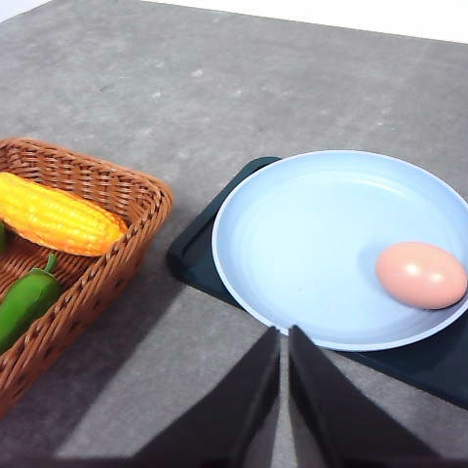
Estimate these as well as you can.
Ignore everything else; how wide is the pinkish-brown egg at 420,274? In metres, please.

0.057 metres

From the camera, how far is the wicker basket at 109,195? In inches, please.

14.0 inches

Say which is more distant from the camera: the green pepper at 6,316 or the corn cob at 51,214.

the corn cob

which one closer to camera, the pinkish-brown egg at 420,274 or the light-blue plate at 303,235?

the pinkish-brown egg

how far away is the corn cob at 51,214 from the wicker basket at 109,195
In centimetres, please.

4.6 centimetres

